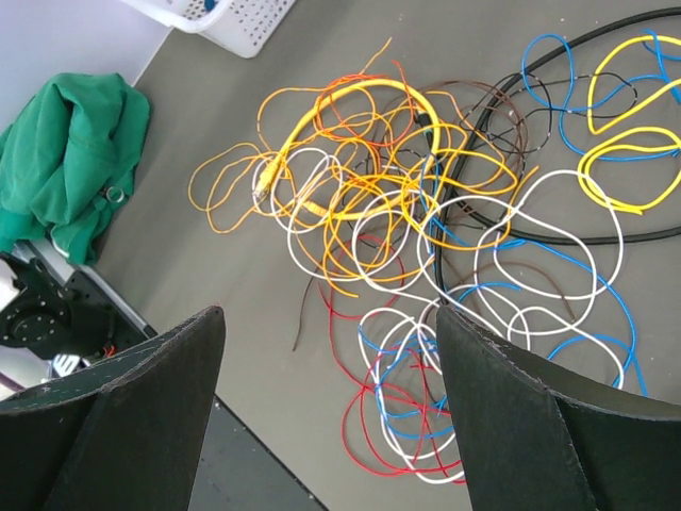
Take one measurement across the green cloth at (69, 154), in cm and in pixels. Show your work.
Real size ≈ 22.4 cm
Opposite edges: (55, 244), (83, 74)
Size in the image = sqrt((83 - 55)^2 + (244 - 74)^2) = 172 px
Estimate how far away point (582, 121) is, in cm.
37.0
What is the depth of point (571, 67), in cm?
38.5
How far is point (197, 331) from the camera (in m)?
0.118
